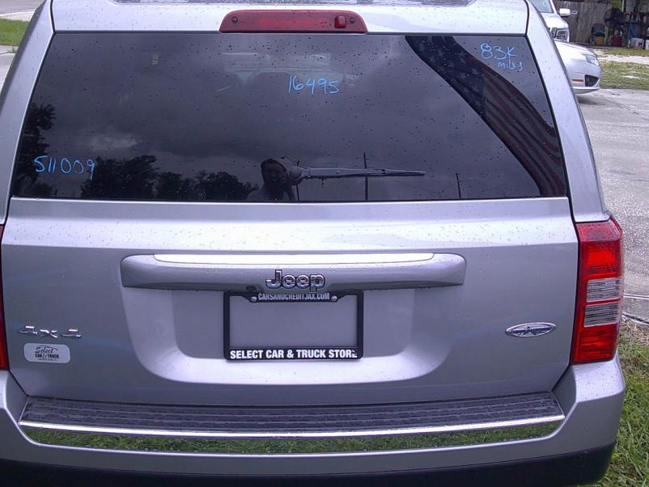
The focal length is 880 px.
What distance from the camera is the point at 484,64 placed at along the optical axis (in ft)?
8.55

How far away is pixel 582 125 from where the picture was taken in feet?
8.52

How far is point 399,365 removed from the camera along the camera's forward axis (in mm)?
2516

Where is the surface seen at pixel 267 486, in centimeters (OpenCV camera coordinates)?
(-16, 67, 247)

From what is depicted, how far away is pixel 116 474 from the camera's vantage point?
2458 mm

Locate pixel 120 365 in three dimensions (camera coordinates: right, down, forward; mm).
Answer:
(-567, 336, 2442)

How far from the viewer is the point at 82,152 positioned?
2454mm

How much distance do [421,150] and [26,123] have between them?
3.71 feet

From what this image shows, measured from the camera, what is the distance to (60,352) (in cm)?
245

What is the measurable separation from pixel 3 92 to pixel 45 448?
3.35 ft

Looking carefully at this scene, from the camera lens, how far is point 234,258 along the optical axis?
2.38 m

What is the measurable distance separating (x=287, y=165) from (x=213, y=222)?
0.27 m

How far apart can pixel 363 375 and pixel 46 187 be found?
104 centimetres

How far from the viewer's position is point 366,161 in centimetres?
250

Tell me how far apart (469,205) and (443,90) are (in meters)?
0.35

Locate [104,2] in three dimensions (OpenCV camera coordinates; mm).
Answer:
(-657, -721, 2568)

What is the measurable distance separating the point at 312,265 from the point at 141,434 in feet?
2.16

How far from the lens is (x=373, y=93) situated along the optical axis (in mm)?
2544
